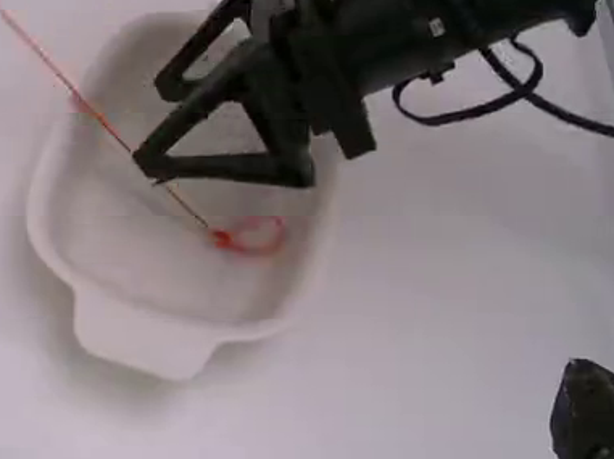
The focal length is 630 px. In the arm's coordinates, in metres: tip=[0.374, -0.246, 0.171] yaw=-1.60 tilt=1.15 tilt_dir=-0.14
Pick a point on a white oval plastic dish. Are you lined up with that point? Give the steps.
White oval plastic dish: at (129, 337)
Spot straight below the gripper: below the picture
Error right in the picture ≈ -0.012 m
Error up in the picture ≈ 0.077 m
Picture right, in the arm's axes = (cos(yaw), sin(yaw)) = (cos(-1.60), sin(-1.60)) = (-0.029, -1.000)
Picture up, in the arm's axes = (-sin(yaw), cos(yaw)) = (1.000, -0.029)
Move = error right × picture right + error up × picture up = -0.012 × (-0.029, -1.000) + 0.077 × (1.000, -0.029) = (0.077, 0.010) m
Goal = tip + move = (0.374, -0.246) + (0.077, 0.010) = (0.451, -0.236) m
Length of the move = √(0.077² + 0.010²) = 0.078 m
Lined up (within 0.02 m)? 0.078 ≥ 0.02, so no
